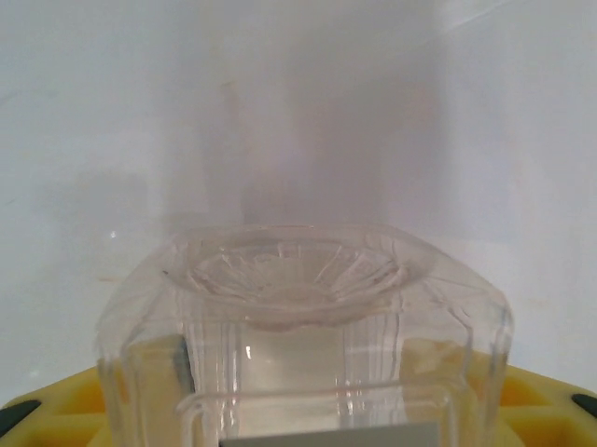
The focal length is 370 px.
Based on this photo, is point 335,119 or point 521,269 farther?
point 521,269

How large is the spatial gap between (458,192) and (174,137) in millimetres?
145

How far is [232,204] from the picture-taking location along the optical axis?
0.138 m

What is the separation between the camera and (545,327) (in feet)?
0.781

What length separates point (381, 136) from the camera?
16.9cm

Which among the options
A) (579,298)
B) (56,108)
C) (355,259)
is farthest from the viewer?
(579,298)

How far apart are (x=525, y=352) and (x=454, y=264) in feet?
0.298

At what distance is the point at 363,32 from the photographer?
162 millimetres

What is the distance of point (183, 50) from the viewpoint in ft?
0.418

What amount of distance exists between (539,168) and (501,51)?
75 mm

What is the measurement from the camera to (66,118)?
4.45 inches

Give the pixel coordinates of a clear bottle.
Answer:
(303,326)

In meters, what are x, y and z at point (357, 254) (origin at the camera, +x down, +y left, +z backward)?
(0.014, -0.026, -0.165)

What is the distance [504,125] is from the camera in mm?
209

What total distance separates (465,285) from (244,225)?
0.131 metres

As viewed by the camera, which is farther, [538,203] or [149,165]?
[538,203]

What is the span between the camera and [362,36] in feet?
0.530

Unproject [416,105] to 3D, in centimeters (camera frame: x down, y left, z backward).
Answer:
(-5.7, -5.7, -17.8)
